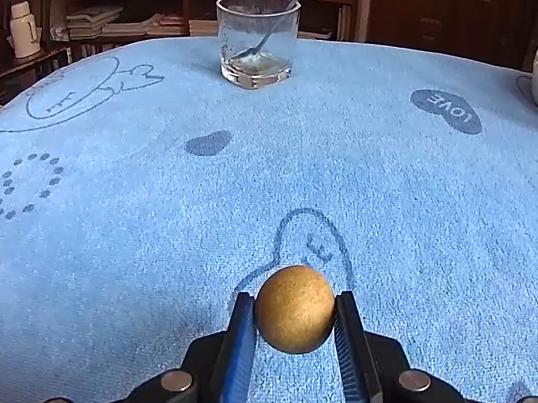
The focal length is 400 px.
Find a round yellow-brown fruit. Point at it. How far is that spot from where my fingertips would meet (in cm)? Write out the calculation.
Where the fingertips would meet: pixel (294, 305), depth: about 13.1 cm
Round yellow-brown fruit: pixel (297, 299), depth: about 11.1 cm
Ahead = object depth - fingertip depth = 11.1 - 13.1 = -2.0 cm
Right of the fingertips: about 0.1 cm
Down from the fingertips: about -0.7 cm
Total distance = sqrt(ahead^2 + right^2 + down^2) = sqrt((-2.0)^2 + 0.1^2 + (-0.7)^2) = 2.1 cm
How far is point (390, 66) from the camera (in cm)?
40.6
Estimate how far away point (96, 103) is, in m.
0.31
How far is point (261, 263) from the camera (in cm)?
19.8
